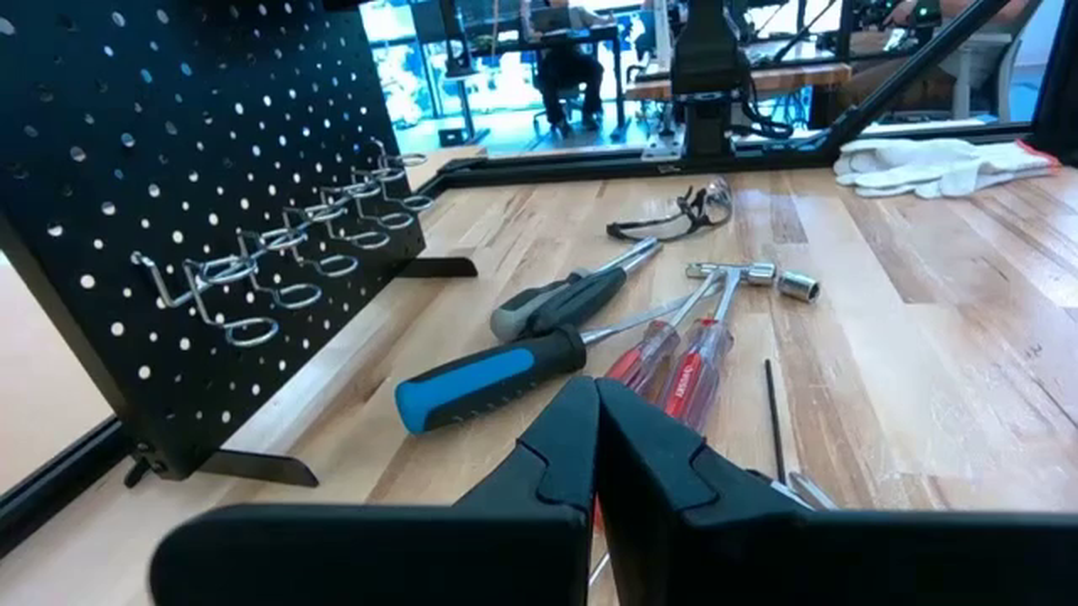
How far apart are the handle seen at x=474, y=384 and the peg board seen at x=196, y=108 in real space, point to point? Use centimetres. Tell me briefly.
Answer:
That's roughly 22.0 cm.
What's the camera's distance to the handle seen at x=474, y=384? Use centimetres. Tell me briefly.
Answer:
Estimated at 33.0 cm.
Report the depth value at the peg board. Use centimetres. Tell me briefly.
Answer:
Maybe 30.0 cm.
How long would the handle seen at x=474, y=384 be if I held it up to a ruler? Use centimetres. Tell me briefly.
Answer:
My estimate is 12.5 cm.
